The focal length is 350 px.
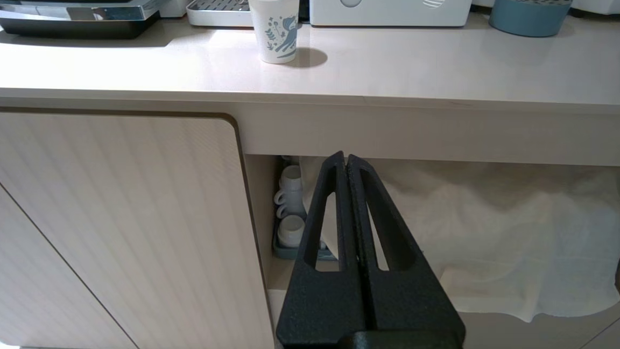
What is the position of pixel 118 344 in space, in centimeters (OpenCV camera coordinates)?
(-55.2, 49.1, 100.0)

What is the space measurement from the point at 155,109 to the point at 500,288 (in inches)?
29.98

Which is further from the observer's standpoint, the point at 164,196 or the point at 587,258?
the point at 587,258

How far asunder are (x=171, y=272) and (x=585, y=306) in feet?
2.930

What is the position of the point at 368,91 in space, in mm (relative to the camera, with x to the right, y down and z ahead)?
(75, -107, 446)

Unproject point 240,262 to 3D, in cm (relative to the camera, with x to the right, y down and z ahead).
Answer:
(-13.5, 17.1, 68.0)

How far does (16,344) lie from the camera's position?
1.034 metres

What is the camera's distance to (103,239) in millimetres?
659

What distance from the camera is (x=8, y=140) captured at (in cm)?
51.5

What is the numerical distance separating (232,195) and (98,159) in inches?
8.01

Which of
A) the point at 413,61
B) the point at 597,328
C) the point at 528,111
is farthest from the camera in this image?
the point at 597,328

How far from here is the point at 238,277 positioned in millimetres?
716

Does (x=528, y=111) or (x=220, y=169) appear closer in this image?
(x=528, y=111)

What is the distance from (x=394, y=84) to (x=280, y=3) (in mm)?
179

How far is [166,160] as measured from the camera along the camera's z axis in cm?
51.7

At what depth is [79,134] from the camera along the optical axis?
497mm

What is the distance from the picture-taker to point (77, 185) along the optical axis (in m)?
0.563

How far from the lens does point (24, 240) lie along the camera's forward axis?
68.0 cm

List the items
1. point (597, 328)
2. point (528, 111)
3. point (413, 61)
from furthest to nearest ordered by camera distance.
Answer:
point (597, 328), point (413, 61), point (528, 111)

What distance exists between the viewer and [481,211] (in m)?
0.707

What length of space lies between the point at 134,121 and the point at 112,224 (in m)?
0.249

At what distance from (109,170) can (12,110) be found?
0.462ft

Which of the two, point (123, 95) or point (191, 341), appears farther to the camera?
point (191, 341)
